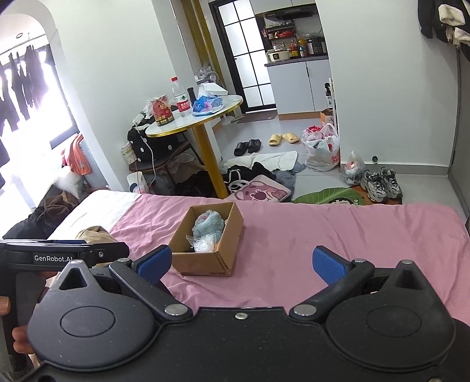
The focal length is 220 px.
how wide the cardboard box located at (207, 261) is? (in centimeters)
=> approximately 18.5 centimeters
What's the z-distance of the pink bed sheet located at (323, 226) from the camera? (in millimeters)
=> approximately 553 millimeters
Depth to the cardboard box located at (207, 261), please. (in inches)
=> approximately 19.0 inches
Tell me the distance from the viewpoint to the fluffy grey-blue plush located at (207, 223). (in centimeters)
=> approximately 59.8 centimeters
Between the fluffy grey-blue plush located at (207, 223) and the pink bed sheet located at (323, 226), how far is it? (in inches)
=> approximately 12.4 inches
